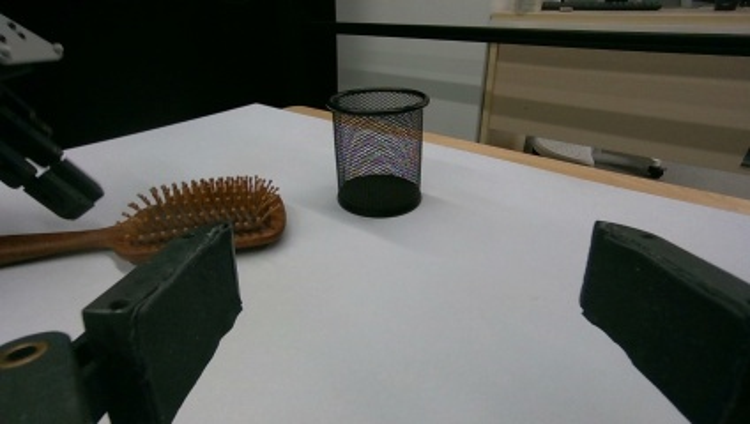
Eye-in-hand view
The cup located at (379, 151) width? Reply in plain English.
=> To grasp the cup located at (379, 151), the gripper must open about 7.7 cm.
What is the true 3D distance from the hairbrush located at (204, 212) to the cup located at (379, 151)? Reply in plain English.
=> The 3D distance between the hairbrush located at (204, 212) and the cup located at (379, 151) comes to 15.5 cm.
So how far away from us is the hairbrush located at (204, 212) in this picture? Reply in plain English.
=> The estimated depth of the hairbrush located at (204, 212) from the camera is 32.0 cm.
